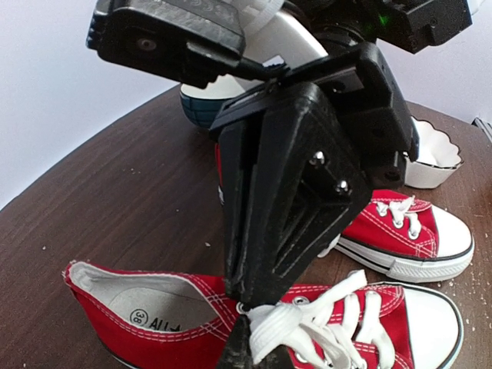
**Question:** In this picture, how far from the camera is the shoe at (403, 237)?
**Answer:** About 17.2 centimeters from the camera.

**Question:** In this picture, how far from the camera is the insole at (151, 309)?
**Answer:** About 15.4 centimeters from the camera.

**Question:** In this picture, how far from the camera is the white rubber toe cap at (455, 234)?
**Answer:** About 17.0 centimeters from the camera.

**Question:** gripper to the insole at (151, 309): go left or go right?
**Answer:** Left, judging by the image.

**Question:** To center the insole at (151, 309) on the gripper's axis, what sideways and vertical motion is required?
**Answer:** Move the gripper 7.1 centimeters left and 4.9 centimeters down.

